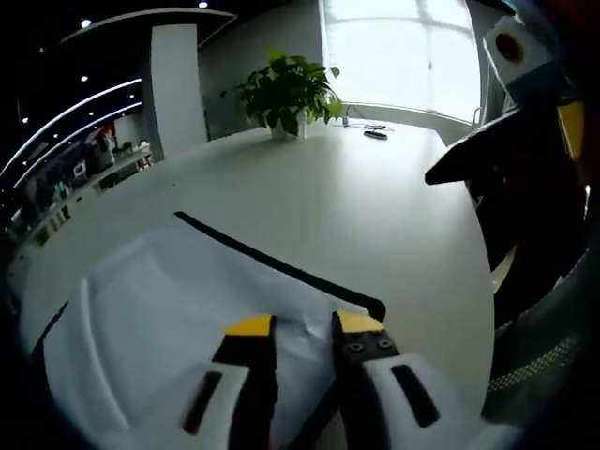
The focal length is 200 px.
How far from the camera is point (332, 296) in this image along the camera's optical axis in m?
0.133

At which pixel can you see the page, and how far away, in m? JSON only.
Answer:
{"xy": [170, 300], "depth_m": 0.129}

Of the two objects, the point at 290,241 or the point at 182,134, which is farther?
the point at 182,134

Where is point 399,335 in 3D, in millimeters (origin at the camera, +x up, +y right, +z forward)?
(-75, 65, 107)

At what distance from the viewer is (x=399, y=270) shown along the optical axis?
0.156 meters

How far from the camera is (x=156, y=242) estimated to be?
0.201 metres

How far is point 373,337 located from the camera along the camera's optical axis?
78 mm

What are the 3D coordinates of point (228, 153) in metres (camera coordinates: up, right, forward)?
(0.238, -0.252, 0.596)

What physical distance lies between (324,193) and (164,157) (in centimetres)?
269.3

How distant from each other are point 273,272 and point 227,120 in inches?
136.08

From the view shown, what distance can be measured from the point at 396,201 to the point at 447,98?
2.134 meters

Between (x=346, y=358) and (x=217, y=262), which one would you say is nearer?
(x=346, y=358)

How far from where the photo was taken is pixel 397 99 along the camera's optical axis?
1641 mm

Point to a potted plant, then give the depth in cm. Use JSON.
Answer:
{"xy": [286, 94], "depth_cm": 53.5}

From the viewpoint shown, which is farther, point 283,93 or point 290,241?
point 283,93

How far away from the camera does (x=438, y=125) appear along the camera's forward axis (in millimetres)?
1496

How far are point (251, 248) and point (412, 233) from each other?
6.84 inches

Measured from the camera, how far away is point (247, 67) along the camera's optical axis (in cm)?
217.1

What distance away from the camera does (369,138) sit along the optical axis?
0.661m
